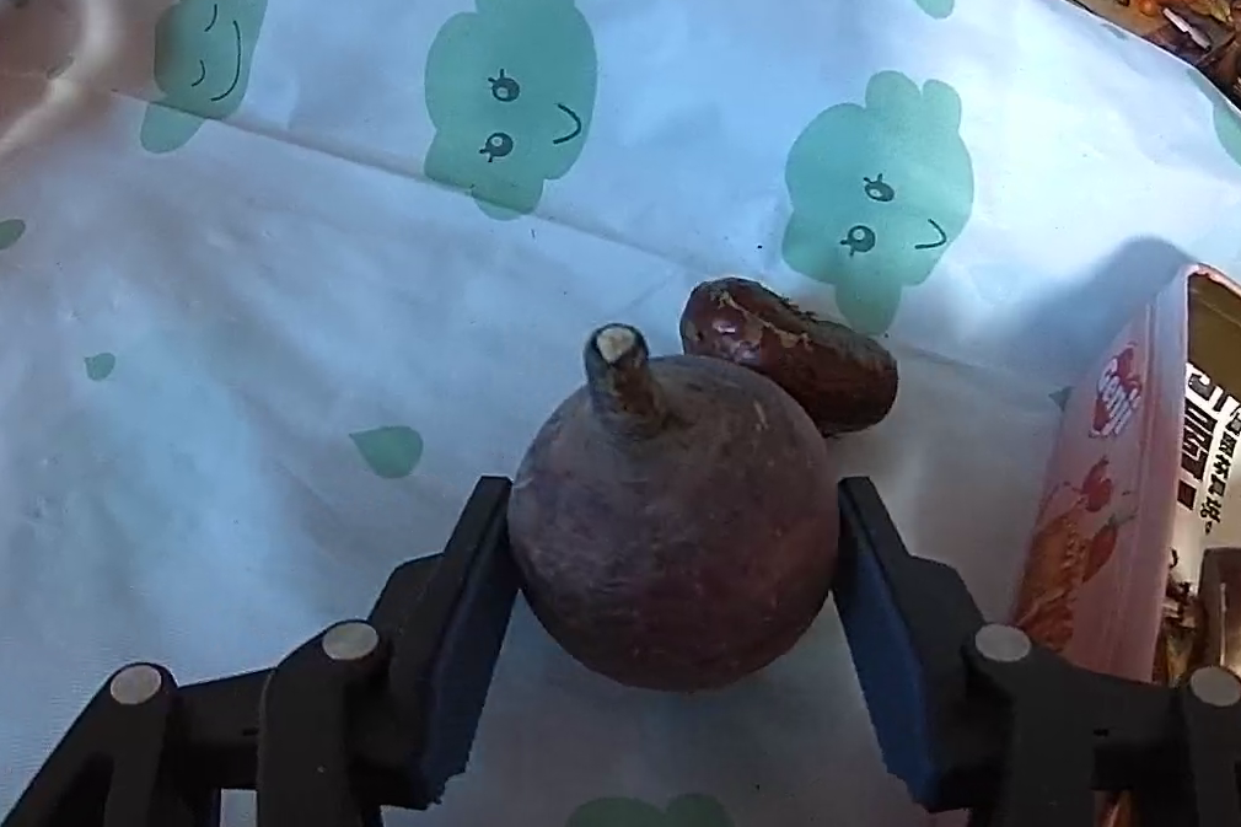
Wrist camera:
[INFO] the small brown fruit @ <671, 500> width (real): 0.045 m
